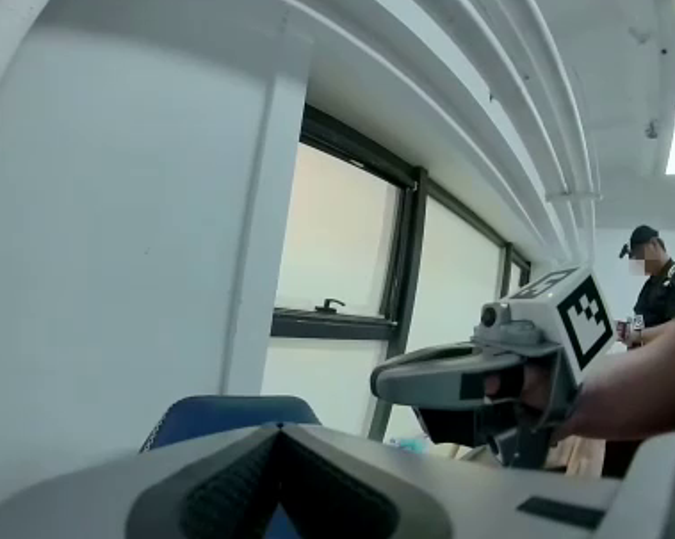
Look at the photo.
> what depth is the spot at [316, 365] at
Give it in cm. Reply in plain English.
The spot at [316, 365] sits 113.5 cm from the camera.
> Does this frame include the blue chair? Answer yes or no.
Yes.
